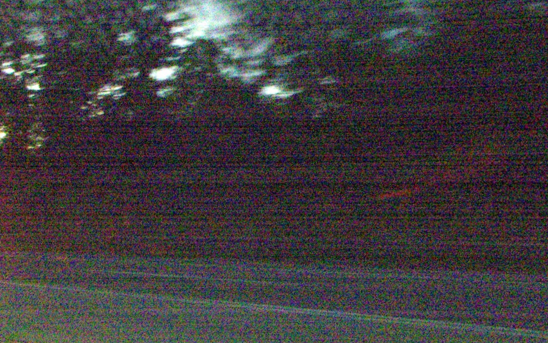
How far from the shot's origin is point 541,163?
22.4m

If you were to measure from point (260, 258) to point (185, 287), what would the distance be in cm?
871

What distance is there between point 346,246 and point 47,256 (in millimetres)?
12268

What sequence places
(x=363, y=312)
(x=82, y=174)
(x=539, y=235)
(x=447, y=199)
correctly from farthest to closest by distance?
(x=82, y=174), (x=447, y=199), (x=539, y=235), (x=363, y=312)

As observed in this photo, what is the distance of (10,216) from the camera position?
32.8 m

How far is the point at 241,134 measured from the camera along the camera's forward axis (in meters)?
36.7

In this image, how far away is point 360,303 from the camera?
961 cm

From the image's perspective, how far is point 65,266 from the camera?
51.7 feet

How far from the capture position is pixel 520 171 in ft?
73.4

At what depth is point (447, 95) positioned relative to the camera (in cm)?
3001

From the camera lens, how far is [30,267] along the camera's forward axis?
15.2m

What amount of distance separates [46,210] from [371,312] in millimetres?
29077

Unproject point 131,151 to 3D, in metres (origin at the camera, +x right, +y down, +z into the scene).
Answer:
(-12.19, -1.66, 42.95)

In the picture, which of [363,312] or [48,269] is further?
[48,269]

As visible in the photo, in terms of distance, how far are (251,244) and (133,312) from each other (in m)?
12.2

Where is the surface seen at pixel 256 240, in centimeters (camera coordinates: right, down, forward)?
(-73, 271, 2106)

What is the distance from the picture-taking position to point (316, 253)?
19261 millimetres

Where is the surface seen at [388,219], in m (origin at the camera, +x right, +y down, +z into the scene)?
(4.85, 2.03, 23.00)

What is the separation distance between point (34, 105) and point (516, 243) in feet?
120

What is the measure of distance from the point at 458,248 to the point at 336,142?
15062 millimetres

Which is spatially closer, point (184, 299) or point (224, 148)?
point (184, 299)

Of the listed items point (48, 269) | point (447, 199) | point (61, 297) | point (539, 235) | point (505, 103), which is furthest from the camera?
point (505, 103)

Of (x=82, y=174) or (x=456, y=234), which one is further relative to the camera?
(x=82, y=174)
